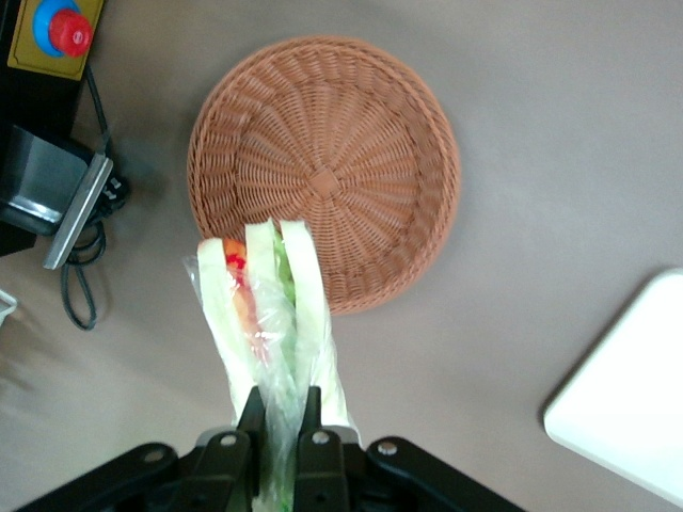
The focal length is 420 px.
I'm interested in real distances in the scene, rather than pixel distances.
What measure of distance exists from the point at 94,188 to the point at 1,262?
25.1 centimetres

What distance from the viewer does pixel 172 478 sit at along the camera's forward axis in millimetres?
104

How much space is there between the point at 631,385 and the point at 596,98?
14.14 inches

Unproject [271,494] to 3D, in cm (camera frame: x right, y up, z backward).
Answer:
(-2.3, -7.2, -12.7)

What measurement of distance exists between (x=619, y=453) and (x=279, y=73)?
64.8 cm

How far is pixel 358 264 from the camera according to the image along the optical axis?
0.497 metres

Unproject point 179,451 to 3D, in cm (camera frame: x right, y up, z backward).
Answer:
(-25.3, -29.2, -63.1)

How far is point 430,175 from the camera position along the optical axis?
447 millimetres

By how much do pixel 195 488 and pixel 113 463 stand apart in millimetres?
31

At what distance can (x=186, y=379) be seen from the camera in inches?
23.31

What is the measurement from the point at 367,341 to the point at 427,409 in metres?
0.129

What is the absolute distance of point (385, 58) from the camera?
0.398 meters

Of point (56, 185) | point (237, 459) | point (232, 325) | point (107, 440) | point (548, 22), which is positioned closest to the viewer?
point (237, 459)

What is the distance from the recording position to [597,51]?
428 mm

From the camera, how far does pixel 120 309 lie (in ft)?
1.872

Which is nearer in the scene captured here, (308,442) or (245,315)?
(308,442)

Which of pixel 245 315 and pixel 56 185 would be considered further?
pixel 56 185

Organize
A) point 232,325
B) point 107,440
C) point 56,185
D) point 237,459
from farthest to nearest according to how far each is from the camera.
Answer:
point 107,440
point 56,185
point 232,325
point 237,459

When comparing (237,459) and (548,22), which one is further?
(548,22)

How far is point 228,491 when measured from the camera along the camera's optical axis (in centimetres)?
8.7

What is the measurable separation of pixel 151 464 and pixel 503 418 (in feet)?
1.820

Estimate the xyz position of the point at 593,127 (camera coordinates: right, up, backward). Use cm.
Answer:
(27.2, 14.6, -44.8)

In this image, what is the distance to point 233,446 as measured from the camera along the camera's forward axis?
0.111 m
